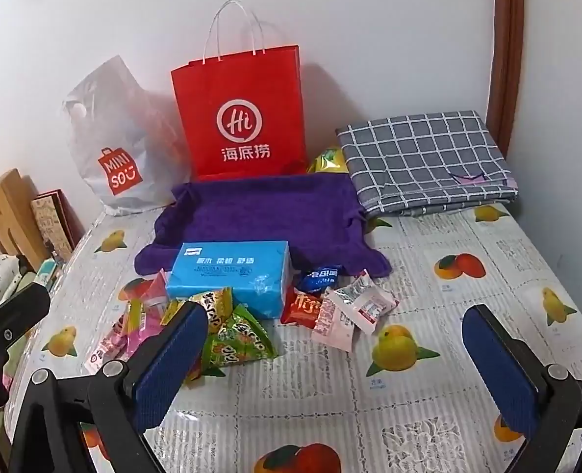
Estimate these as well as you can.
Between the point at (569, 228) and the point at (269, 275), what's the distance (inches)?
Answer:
around 22.6 in
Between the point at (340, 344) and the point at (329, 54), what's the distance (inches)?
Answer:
around 21.5 in
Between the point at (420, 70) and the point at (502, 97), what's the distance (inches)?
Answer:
around 8.5 in
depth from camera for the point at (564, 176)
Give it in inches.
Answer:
around 15.9 in
